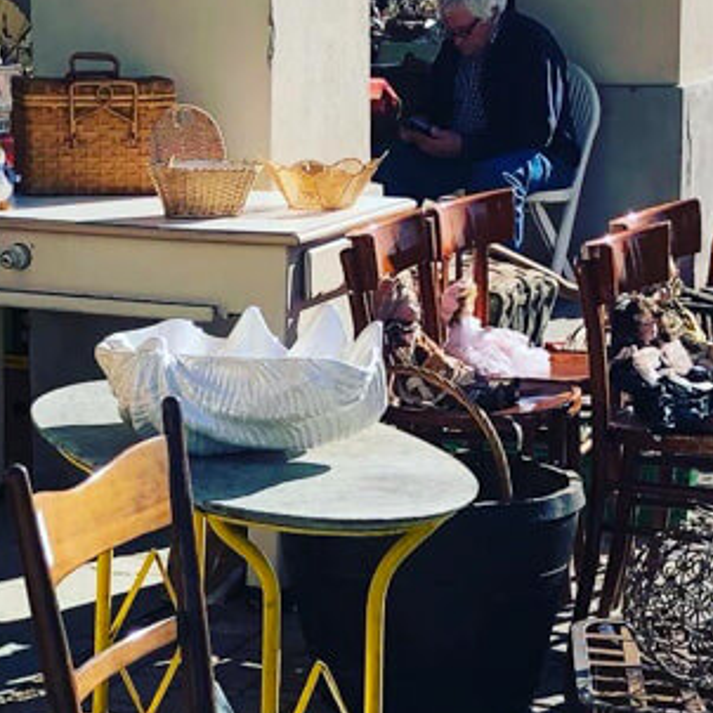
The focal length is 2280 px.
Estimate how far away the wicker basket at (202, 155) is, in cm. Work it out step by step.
Edges: (196, 106), (196, 220)
Physical size ≈ 29.0 cm
Size in pixels = 220 - 106 = 114 px
Depth = focal length · physical size / size in pixels = 2280 · 29.0 / 114 = 580.0 cm
